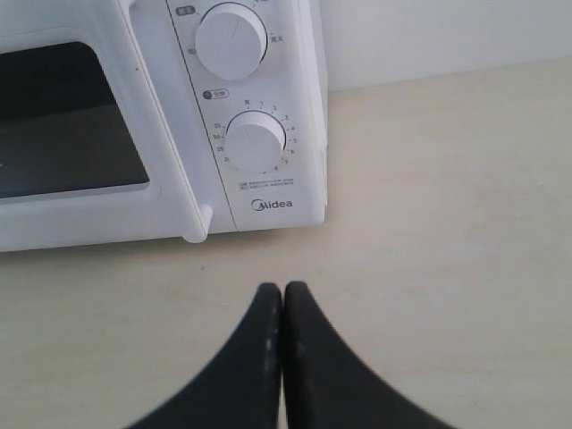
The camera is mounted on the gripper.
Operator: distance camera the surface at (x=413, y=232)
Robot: 38.4cm.
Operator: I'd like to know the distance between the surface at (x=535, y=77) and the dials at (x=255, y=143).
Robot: 44.6cm.
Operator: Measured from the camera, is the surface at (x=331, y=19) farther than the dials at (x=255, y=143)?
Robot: Yes.
